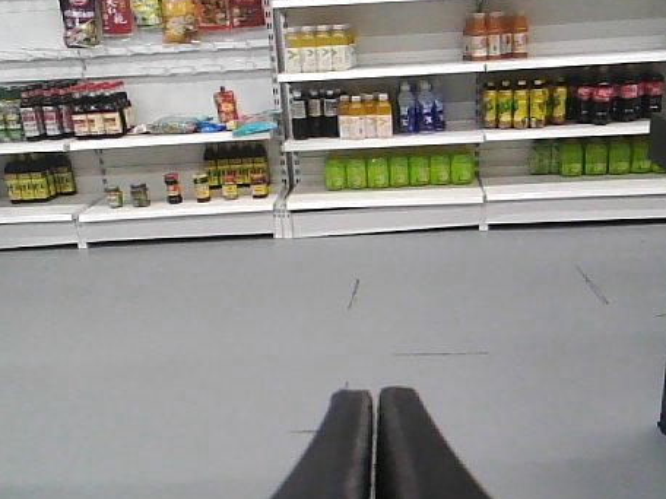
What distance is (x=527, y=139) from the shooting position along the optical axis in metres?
3.381

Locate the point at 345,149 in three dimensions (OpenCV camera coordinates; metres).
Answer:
(0.053, -0.459, 3.327)

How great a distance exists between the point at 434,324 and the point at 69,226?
6.066ft

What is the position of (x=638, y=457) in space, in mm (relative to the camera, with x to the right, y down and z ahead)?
(682, 466, 1590)

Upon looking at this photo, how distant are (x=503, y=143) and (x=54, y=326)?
6.879 feet

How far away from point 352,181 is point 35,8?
1633 mm

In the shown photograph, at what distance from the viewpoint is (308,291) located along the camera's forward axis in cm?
265.8

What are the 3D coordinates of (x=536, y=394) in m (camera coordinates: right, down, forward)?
(0.530, 0.380, 1.864)

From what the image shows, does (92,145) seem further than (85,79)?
No

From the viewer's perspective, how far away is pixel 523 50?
3.117 meters

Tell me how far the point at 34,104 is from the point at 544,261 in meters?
2.300

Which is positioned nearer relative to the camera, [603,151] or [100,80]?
[603,151]

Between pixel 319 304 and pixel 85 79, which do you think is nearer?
pixel 319 304

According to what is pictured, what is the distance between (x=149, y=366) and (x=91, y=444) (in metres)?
0.392

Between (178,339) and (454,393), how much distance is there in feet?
3.084

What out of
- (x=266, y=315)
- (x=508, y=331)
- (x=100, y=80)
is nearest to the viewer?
(x=508, y=331)

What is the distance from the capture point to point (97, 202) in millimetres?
3510

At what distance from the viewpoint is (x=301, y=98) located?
3222 millimetres

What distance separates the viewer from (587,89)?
3.074 meters

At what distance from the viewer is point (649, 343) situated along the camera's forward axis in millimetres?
2078

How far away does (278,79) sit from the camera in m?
3.150

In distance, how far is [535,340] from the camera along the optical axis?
7.063 ft

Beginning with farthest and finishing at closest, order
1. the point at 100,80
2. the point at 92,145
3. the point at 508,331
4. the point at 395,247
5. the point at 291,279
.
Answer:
the point at 100,80, the point at 92,145, the point at 395,247, the point at 291,279, the point at 508,331
